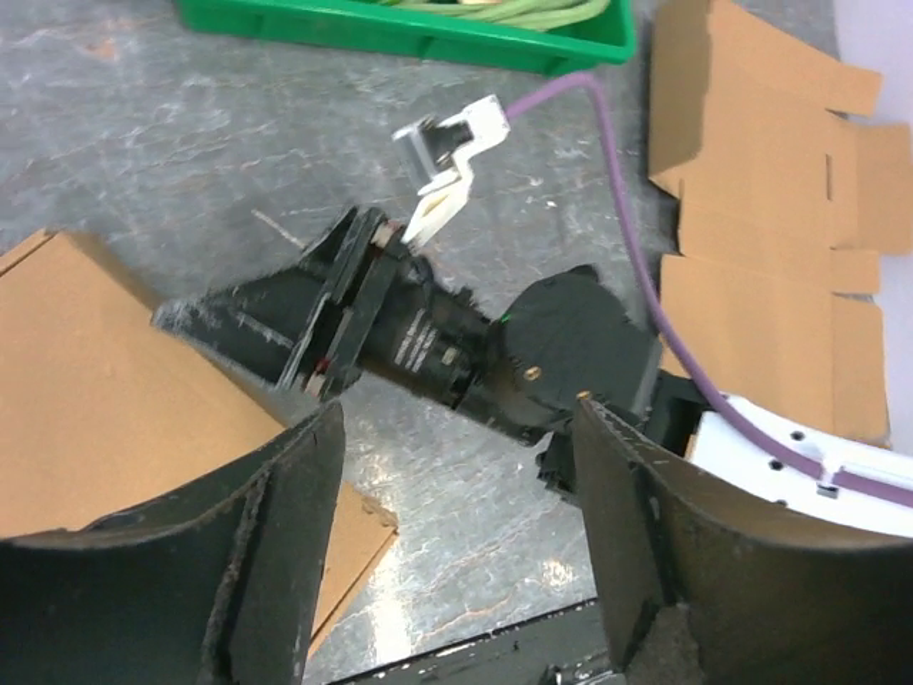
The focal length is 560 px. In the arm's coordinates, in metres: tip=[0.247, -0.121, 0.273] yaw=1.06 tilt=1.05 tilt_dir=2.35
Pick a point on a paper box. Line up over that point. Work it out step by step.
Paper box: pixel (116, 414)
Going straight down, the gripper lands at: (295, 415)
Error right in the image: about -0.102 m
Error up in the image: about 0.001 m
Image right, in the arm's axes = (cos(yaw), sin(yaw)) = (cos(1.06), sin(1.06)) = (0.489, 0.872)
Image up, in the arm's axes = (-sin(yaw), cos(yaw)) = (-0.872, 0.489)
Move = error right * image right + error up * image up = -0.102 * (0.489, 0.872) + 0.001 * (-0.872, 0.489) = (-0.051, -0.088) m
Goal = tip + move = (0.247, -0.121) + (-0.051, -0.088) = (0.196, -0.209) m
Length of the move = sqrt((-0.051)^2 + (-0.088)^2) = 0.102 m
Lined up already (within 0.02 m)? 0.102 >= 0.02, so no
